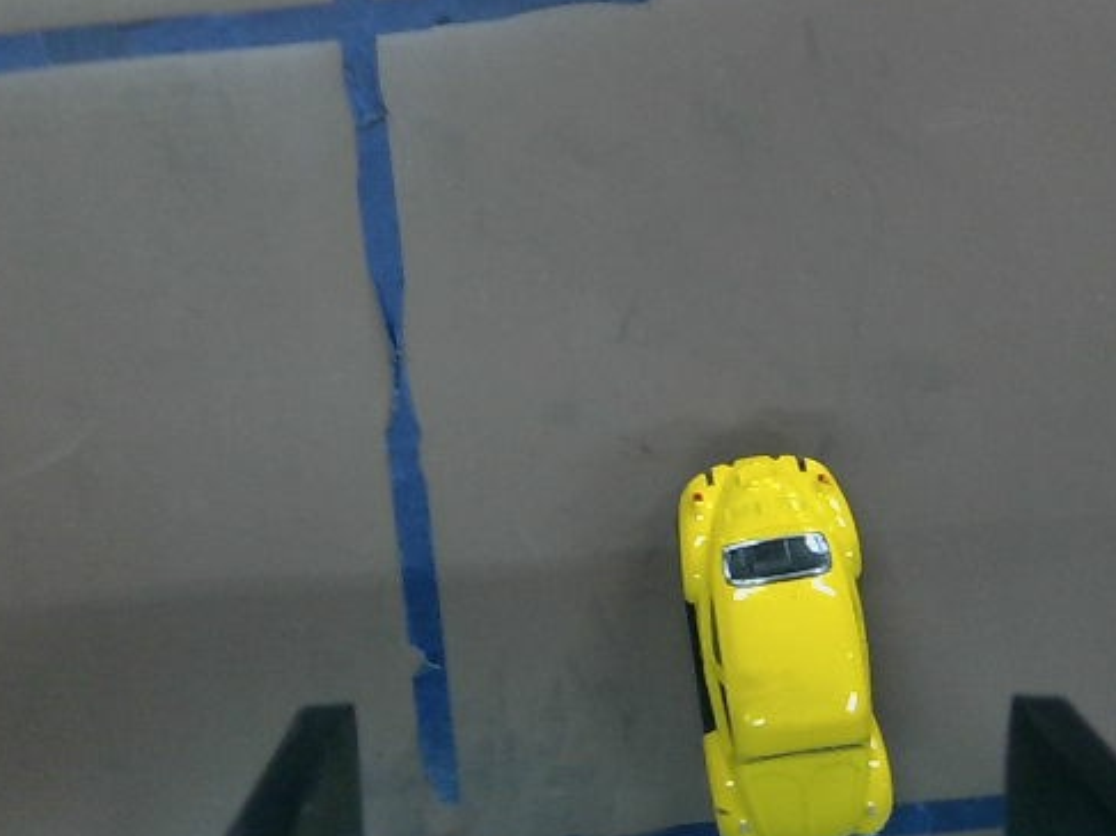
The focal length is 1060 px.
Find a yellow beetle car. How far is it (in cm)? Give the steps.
Location: (768, 537)
Opposite edges: (696, 663), (865, 640)
Size in pixels = √((865 − 696)² + (663 − 640)²) = 171 px
Real size ≈ 4.3 cm
Depth = focal length × real size ÷ size in pixels = 1060 × 4.3 ÷ 171 = 26.7 cm
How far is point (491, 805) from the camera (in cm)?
30.1
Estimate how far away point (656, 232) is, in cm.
28.7
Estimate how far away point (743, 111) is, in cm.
28.3
